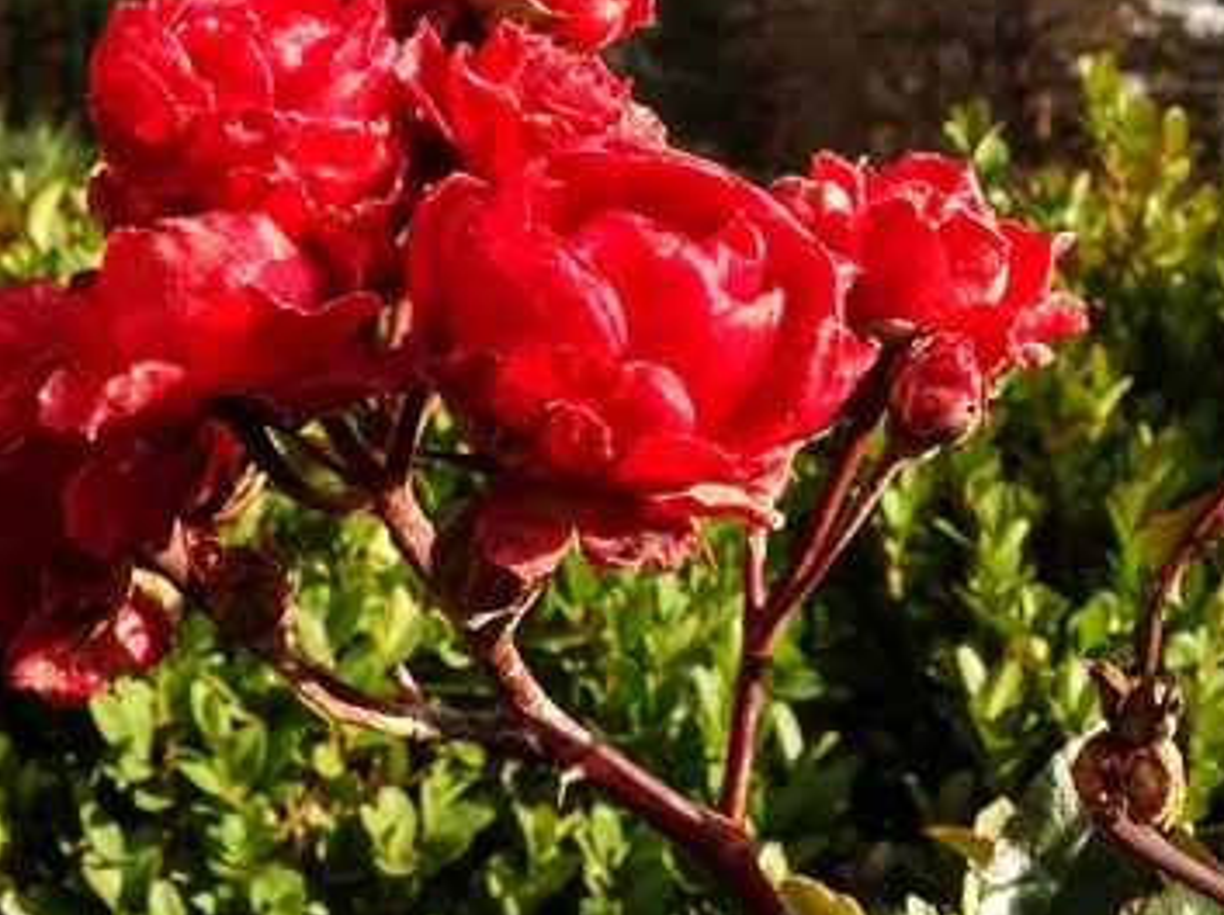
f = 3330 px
**Question:** open gripper how much for the red rose at column 625, row 348?
1: 0.040 meters
2: 0.064 meters
3: 0.100 meters
**Answer:** 2

**Question:** distance from camera to the red rose at column 625, row 348?
1: 0.241 meters
2: 0.471 meters
**Answer:** 2

**Question:** Taking depth into account, what's the distance between the red rose at column 625, row 348 and the rose cluster at column 424, row 261?
**Answer:** 0.031 meters

